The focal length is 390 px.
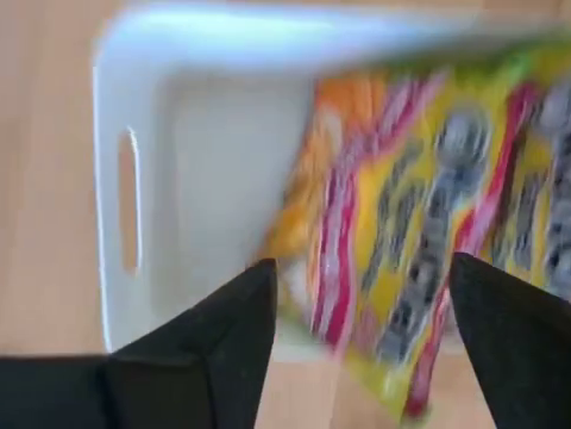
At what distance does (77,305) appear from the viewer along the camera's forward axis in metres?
0.216

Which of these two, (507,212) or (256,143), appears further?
(256,143)

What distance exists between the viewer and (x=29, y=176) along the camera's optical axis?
21.1 centimetres

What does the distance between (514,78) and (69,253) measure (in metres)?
0.228

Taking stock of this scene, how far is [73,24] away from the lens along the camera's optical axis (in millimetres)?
206

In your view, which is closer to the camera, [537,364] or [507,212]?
[537,364]

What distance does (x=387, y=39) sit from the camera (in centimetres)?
17.3

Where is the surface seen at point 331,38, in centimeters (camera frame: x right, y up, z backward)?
(2.2, 8.4, -18.4)

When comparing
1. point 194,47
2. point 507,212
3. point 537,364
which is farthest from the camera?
point 194,47

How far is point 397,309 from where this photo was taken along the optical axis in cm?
15.0

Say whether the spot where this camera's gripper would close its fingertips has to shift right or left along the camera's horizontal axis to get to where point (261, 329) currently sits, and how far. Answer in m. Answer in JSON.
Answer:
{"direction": "left", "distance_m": 0.026}

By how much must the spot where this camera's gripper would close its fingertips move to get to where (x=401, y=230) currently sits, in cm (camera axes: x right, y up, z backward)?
(2.7, 1.2, -4.6)

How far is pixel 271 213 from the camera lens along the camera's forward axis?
0.217 metres

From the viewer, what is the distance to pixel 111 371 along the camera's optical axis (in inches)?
1.53

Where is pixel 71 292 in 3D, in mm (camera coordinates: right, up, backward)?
(-113, -42, -216)

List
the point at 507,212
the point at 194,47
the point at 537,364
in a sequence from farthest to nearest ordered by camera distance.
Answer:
the point at 194,47 → the point at 507,212 → the point at 537,364

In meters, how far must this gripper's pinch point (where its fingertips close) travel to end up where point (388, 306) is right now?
0.053

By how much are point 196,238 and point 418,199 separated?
12.2 centimetres

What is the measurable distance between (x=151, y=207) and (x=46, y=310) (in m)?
0.077

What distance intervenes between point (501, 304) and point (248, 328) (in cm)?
5.1

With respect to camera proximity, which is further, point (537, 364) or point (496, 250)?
point (496, 250)

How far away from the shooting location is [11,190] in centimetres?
21.1

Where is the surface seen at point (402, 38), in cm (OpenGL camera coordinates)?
(5.3, 7.9, -17.0)

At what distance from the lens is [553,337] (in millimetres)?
59

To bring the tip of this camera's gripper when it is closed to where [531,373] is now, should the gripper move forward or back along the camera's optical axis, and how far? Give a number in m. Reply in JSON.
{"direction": "back", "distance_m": 0.043}

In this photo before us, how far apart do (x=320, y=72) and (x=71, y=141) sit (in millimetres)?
135

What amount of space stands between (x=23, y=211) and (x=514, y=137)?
23.7 cm
